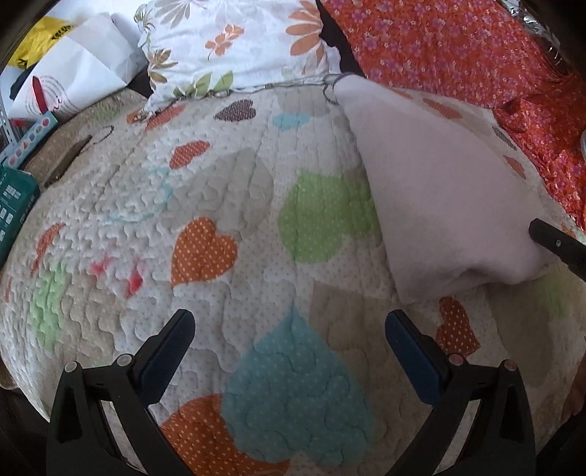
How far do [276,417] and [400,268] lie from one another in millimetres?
107

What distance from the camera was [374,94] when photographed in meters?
0.189

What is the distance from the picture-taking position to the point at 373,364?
0.108 meters

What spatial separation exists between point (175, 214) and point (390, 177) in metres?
0.181

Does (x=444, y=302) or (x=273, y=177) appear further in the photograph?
(x=273, y=177)

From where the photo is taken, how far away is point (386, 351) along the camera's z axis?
11.1 centimetres

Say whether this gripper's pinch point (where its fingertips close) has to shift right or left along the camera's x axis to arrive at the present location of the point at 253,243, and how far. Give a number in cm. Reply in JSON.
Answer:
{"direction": "left", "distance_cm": 2.6}

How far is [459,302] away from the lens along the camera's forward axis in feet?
0.399

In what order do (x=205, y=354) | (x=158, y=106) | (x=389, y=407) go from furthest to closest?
1. (x=158, y=106)
2. (x=205, y=354)
3. (x=389, y=407)

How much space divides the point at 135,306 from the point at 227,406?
97 millimetres

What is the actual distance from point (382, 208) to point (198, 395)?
0.163 meters

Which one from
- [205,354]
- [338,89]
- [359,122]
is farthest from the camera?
[338,89]

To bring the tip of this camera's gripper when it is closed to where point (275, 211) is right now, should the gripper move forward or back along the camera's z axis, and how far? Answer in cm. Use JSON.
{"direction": "forward", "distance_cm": 4.9}

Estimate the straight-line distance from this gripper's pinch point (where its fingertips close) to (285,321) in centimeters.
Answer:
1.1

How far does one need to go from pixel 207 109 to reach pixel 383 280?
0.378m

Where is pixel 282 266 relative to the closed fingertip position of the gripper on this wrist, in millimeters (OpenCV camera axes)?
(-5, -20, 19)

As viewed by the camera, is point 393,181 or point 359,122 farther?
point 359,122

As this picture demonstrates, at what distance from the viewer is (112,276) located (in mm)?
147

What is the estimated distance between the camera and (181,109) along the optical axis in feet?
1.095

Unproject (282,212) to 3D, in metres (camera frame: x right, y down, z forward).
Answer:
(-0.006, -0.025, 0.178)

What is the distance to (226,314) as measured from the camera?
13.1 centimetres

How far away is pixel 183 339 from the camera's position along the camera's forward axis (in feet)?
0.296

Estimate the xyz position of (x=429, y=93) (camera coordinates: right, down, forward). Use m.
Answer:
(0.331, -0.359, 0.368)

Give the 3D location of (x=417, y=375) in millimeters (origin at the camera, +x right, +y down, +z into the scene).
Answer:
(50, 51, 67)

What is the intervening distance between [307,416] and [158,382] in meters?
0.077

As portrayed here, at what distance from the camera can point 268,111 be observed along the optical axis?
0.966 ft
